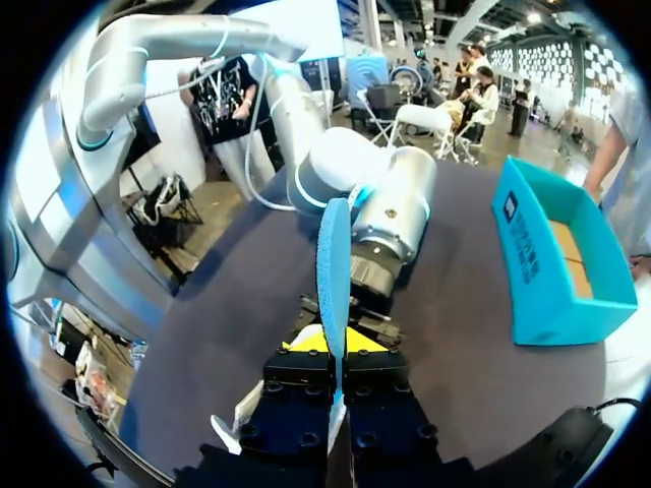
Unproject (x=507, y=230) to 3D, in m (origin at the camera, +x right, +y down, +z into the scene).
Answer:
(0.343, -0.040, 0.340)

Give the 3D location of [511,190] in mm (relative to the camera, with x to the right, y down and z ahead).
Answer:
(352, -122, 324)

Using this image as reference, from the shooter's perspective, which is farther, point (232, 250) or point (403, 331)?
point (232, 250)

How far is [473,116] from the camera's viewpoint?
1.457 metres

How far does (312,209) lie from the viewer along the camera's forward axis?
37.0cm

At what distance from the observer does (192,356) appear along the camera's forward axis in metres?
0.274

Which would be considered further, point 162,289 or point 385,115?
point 385,115

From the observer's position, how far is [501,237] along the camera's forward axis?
363 millimetres

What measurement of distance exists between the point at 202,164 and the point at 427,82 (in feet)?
11.265

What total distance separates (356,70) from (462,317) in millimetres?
3021

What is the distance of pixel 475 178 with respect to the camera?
53.0cm

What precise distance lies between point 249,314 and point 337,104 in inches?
191.46

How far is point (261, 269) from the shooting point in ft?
1.273

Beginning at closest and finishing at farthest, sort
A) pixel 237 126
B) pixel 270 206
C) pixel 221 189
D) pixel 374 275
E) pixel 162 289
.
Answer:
1. pixel 374 275
2. pixel 270 206
3. pixel 162 289
4. pixel 237 126
5. pixel 221 189

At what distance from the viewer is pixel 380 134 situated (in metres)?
2.499

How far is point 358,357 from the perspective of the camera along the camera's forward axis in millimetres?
83

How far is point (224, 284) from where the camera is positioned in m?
0.374

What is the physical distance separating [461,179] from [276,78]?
1.813ft

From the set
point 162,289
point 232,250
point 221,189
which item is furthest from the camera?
point 221,189

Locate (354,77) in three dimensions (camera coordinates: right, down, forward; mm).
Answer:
(192, -2271, 2149)

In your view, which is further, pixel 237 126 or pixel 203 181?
pixel 203 181

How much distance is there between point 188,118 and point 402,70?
2928mm

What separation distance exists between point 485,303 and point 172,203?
217.7 cm
